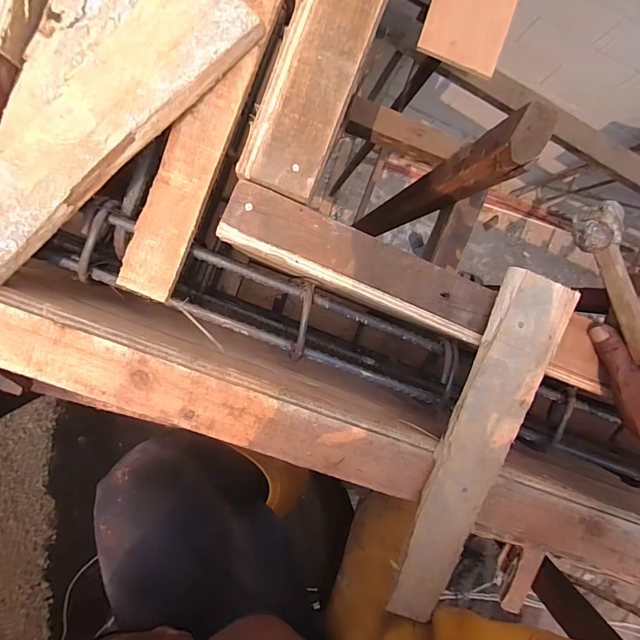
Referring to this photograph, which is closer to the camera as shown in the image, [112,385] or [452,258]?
[112,385]

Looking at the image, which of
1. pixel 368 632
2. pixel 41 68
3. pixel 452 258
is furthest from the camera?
pixel 452 258

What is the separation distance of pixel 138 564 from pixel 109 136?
13.18 inches

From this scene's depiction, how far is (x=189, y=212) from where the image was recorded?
0.365 metres

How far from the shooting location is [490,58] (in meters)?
0.729

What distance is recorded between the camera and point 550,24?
1.869 m

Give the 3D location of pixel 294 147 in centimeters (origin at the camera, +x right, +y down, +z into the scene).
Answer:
(-2.2, -14.9, 34.1)

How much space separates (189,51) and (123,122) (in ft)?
0.265

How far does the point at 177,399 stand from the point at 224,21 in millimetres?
325

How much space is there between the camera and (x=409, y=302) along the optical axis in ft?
1.226

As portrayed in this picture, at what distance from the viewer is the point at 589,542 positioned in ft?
1.347

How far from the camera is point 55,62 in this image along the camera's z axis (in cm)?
33.6

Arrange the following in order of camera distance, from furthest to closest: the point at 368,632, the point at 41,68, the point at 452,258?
1. the point at 452,258
2. the point at 368,632
3. the point at 41,68

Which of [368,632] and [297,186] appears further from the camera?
[368,632]

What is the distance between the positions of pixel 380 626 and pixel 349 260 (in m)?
0.380

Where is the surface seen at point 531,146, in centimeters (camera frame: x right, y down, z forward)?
(29.0, -23.8, 53.8)

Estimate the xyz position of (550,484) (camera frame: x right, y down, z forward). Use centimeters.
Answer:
(23.6, 16.8, 39.8)

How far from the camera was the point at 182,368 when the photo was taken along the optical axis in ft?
1.154

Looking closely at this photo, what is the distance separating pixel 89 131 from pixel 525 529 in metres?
0.544

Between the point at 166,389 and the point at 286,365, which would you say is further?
the point at 286,365

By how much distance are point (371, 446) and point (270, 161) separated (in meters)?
0.274

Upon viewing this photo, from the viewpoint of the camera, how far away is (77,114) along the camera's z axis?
1.052 ft

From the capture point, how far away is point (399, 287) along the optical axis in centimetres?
37.1
